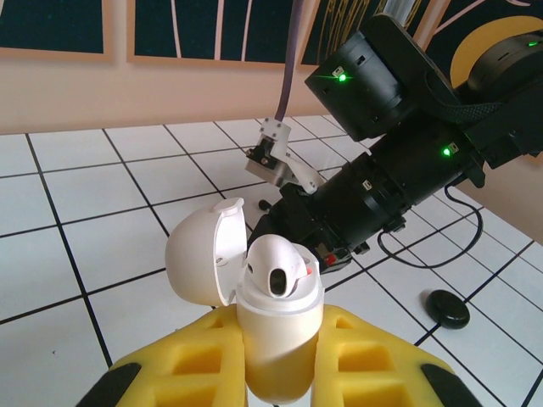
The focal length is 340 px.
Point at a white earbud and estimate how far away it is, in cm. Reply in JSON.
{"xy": [276, 264], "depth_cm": 7.2}
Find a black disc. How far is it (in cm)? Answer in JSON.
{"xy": [447, 309], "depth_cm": 38.4}
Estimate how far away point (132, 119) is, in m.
0.556
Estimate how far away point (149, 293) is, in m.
0.322
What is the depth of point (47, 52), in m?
0.432
